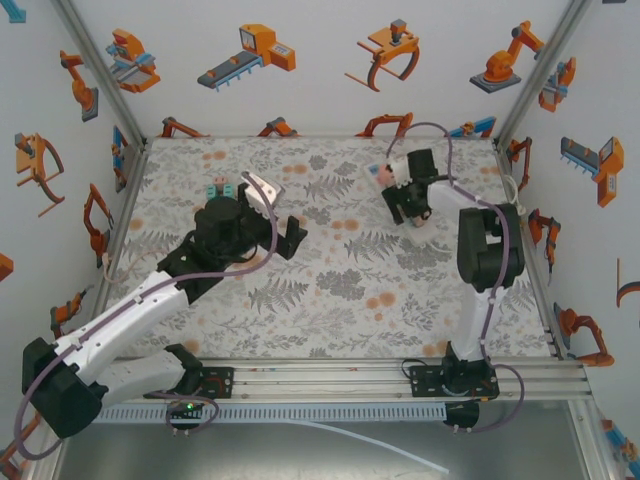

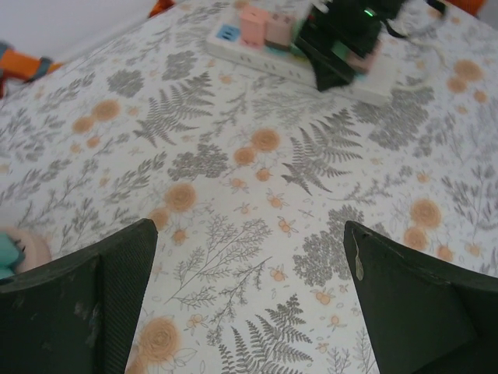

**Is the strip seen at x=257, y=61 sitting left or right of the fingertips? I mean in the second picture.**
right

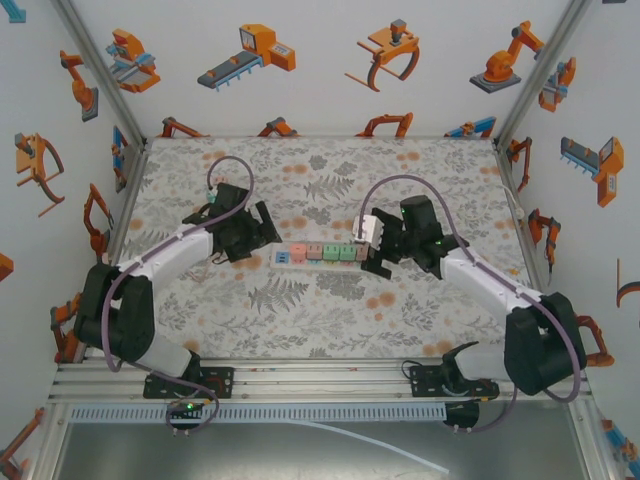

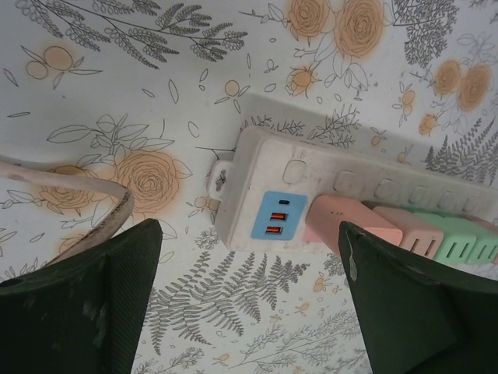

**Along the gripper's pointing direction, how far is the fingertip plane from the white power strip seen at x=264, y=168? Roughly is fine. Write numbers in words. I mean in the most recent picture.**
four centimetres

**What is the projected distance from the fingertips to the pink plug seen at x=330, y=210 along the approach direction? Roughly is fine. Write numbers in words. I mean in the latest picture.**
three centimetres

